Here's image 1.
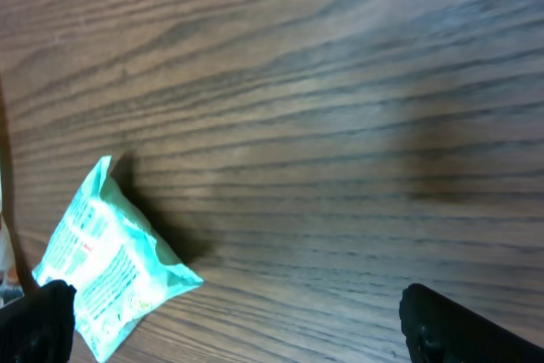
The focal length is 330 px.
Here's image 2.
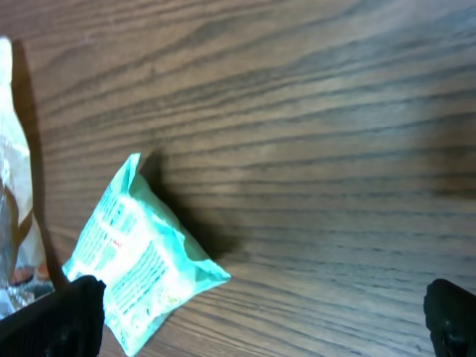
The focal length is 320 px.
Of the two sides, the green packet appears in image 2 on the left.
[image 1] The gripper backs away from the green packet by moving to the right.
